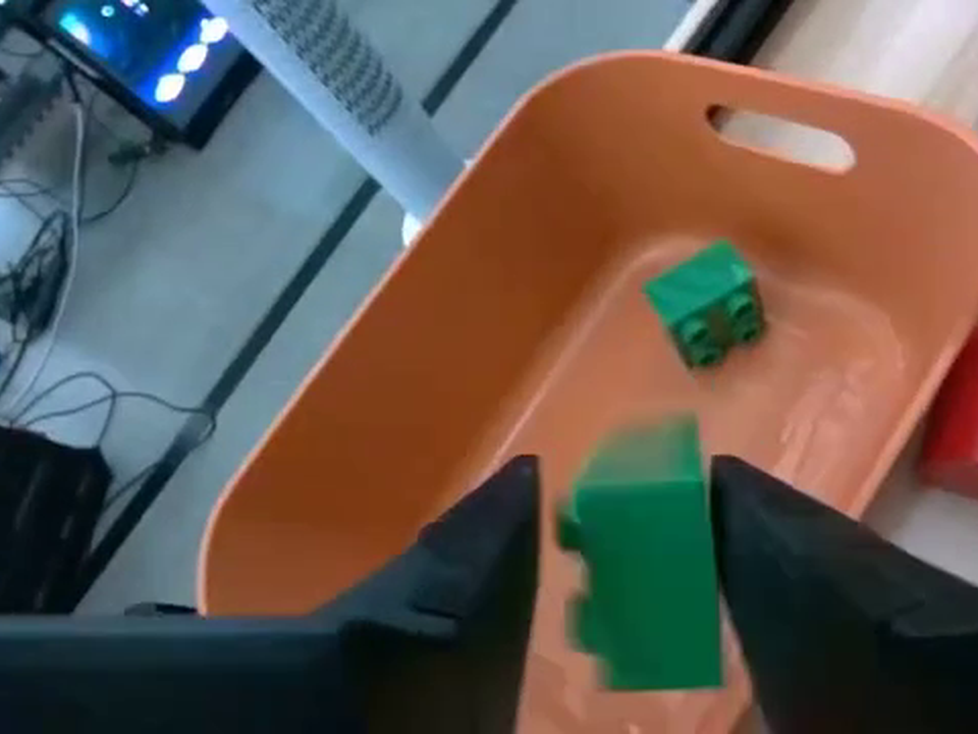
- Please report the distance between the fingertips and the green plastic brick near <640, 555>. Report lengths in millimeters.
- 17 millimeters
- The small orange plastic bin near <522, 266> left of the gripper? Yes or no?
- yes
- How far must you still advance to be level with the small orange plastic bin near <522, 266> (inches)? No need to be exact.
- 5 inches
